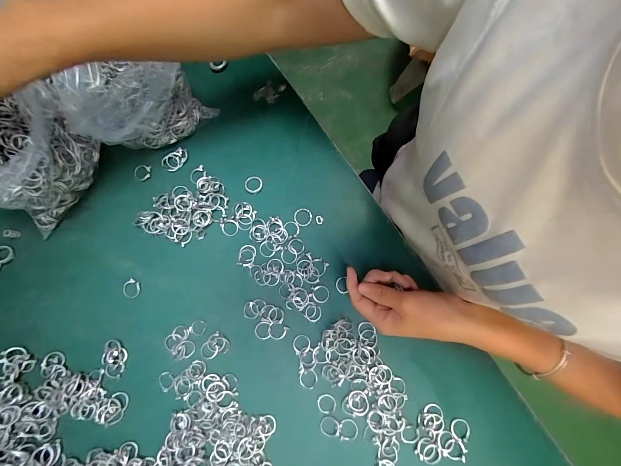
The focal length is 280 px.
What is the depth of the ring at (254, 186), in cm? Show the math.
Edge pixels: (244, 185), (263, 185)
Actual size ~ 2.5 cm
Size in pixels = 263 - 244 = 19 px
Depth = focal length * actual size / size in pixels = 280 * 2.5 / 19 = 36.8 cm
